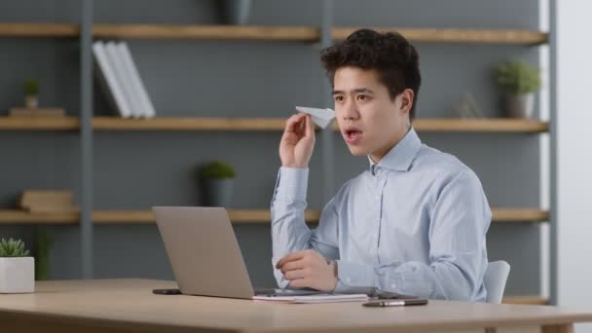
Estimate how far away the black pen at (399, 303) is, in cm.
347.6
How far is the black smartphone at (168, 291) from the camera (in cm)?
427.0
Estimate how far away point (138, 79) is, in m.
8.128
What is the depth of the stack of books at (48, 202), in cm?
813.5
